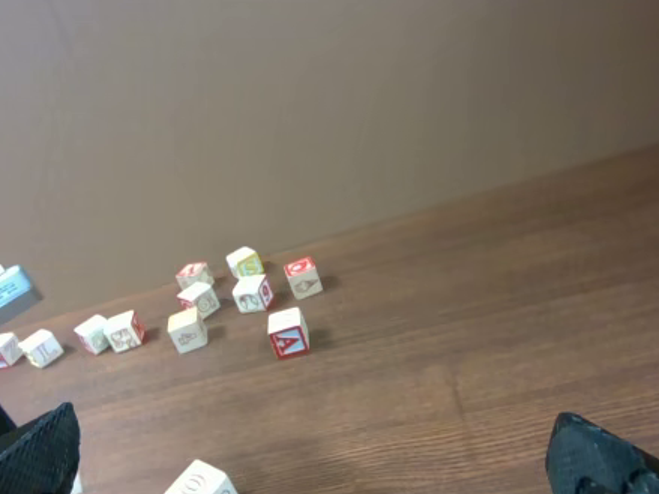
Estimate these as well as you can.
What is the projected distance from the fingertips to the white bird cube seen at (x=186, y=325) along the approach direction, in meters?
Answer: Approximately 0.333 m
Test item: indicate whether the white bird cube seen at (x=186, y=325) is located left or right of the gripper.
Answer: Left
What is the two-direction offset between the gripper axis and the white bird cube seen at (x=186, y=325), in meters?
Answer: 0.126 m left, then 0.187 m down
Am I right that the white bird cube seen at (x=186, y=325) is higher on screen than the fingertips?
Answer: Yes
